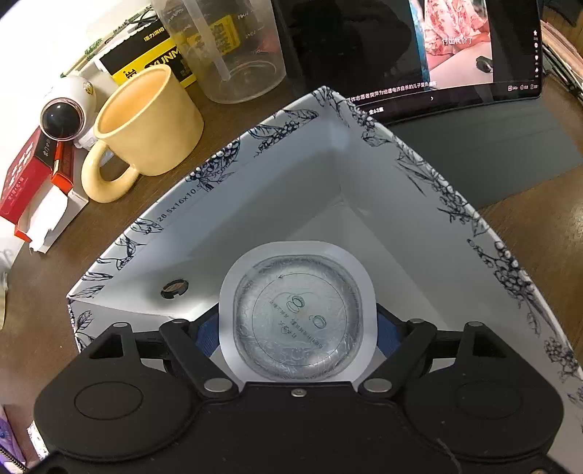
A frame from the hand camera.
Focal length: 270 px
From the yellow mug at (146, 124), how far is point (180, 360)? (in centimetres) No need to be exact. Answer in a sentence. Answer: The distance of the yellow mug at (146, 124) from point (180, 360) is about 20 cm.
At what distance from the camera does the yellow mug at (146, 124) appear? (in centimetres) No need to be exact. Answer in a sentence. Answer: The camera is separated from the yellow mug at (146, 124) by 18 cm.
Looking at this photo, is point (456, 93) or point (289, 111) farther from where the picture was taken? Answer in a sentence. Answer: Of point (456, 93) and point (289, 111), the one with the larger depth is point (456, 93).
